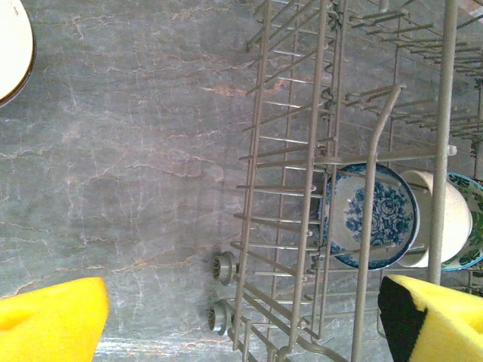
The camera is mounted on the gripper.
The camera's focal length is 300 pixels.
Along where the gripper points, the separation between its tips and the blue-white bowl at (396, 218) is 0.204 m.
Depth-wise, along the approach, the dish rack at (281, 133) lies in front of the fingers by 0.294 m.
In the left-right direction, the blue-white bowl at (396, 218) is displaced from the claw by 0.168 m to the right.
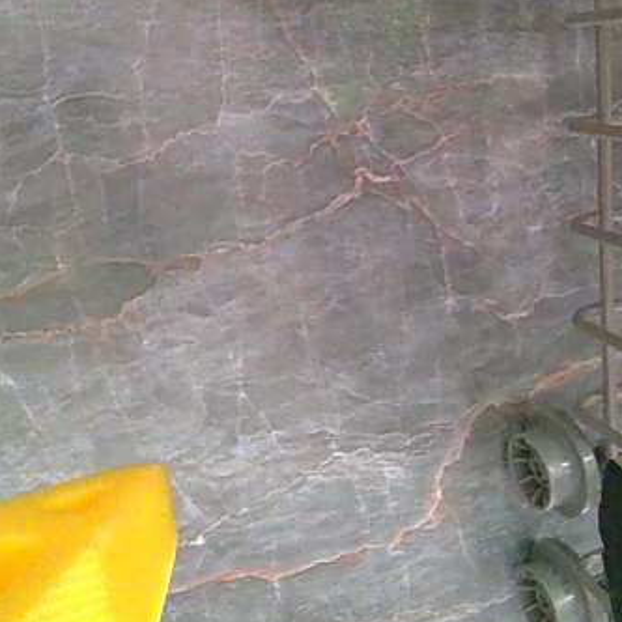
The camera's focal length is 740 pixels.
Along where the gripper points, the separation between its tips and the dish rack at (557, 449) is 0.118 m.
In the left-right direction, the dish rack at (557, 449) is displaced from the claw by 0.057 m to the right.
